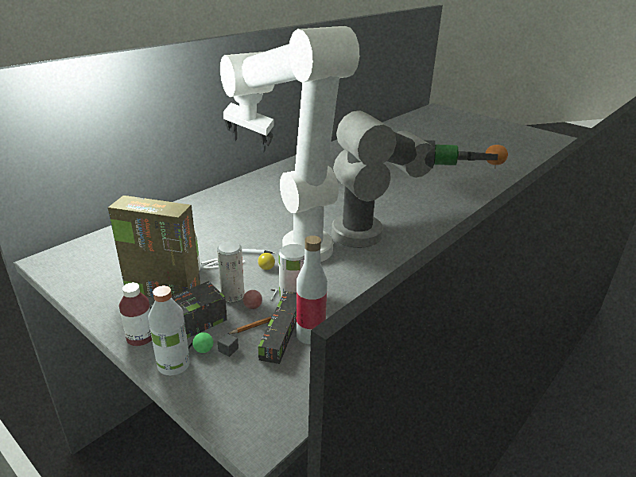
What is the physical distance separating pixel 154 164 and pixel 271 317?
26.60 inches

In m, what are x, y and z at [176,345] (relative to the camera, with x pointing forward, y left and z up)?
(0.931, 0.258, -0.194)

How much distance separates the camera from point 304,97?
1.086m

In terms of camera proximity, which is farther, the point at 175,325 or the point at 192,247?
the point at 192,247

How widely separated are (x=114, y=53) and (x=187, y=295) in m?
0.674

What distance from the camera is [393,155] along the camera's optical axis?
4.470 ft

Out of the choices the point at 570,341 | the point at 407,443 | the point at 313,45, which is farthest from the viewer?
the point at 570,341

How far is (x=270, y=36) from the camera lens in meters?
1.658

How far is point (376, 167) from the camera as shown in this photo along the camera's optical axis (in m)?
1.266

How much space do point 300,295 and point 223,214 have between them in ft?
1.974

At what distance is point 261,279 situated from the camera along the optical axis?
123.3 centimetres

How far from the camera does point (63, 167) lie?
1.303 meters

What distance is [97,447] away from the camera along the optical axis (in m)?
1.694

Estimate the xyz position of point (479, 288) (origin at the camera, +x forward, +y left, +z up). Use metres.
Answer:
(0.818, -0.258, -0.079)

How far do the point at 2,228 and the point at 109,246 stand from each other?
0.244 metres

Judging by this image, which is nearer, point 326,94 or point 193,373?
point 193,373

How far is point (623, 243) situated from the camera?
6.991 feet
